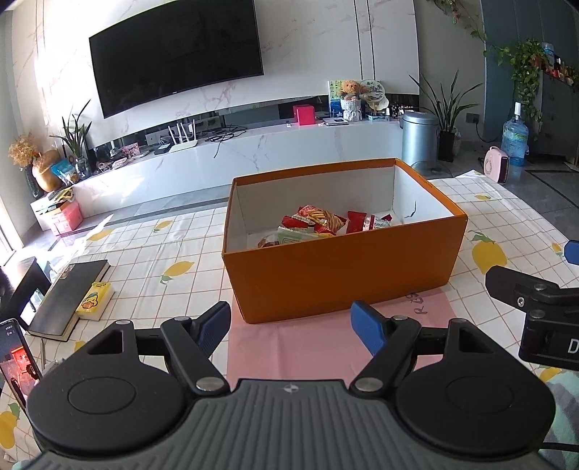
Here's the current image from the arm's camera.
* **true distance the spot at (325, 125) to the open orange box at (343, 282):** 156.5 cm.
* **deeper object, the open orange box at (343, 282) vs the spot at (391, 326):** The open orange box at (343, 282).
* **camera depth of the pink sheet at (325, 343):** 29.5 cm.
